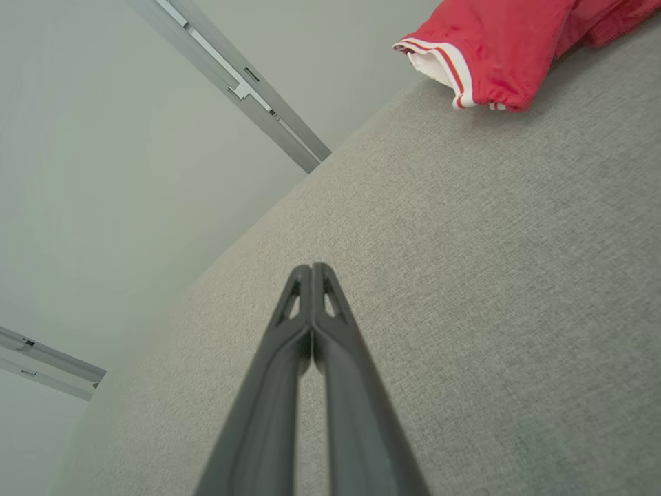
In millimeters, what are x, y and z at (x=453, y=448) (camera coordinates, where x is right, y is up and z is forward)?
(59, -96, 168)

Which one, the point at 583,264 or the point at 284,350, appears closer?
the point at 284,350

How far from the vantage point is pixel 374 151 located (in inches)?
14.48

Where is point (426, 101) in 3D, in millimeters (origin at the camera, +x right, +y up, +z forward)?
(99, 151, 360)

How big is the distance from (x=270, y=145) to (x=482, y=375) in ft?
2.211

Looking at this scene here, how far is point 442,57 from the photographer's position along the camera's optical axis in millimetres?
293

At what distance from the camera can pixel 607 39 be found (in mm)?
230

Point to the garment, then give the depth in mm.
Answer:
(500, 41), 242 mm

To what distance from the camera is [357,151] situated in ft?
1.305

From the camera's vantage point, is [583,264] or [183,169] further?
[183,169]

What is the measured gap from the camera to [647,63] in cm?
20.8

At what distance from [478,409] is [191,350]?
324 millimetres

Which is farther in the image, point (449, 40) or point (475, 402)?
point (449, 40)

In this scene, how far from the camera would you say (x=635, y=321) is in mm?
150

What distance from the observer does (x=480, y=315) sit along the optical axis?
191 millimetres

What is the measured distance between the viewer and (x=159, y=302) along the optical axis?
0.944 m

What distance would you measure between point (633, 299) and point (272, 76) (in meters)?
0.679

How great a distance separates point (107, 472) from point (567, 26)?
59.5cm
